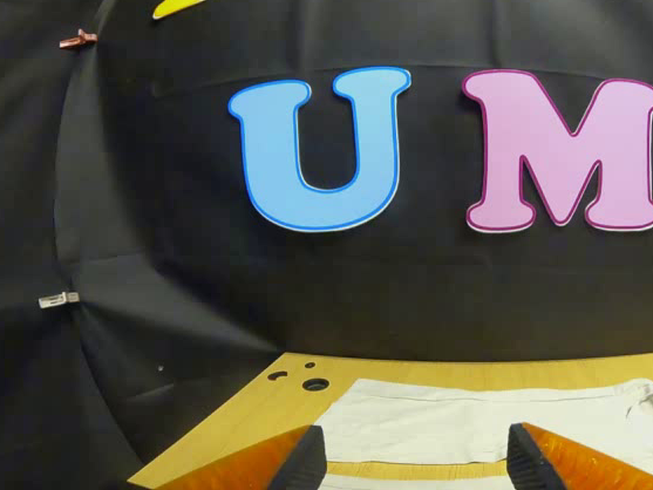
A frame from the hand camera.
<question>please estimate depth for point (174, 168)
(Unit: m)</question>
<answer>0.737 m.</answer>
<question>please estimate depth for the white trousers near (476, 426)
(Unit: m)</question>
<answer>0.475 m.</answer>
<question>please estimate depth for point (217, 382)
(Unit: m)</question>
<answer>0.818 m.</answer>
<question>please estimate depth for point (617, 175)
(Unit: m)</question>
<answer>0.468 m.</answer>
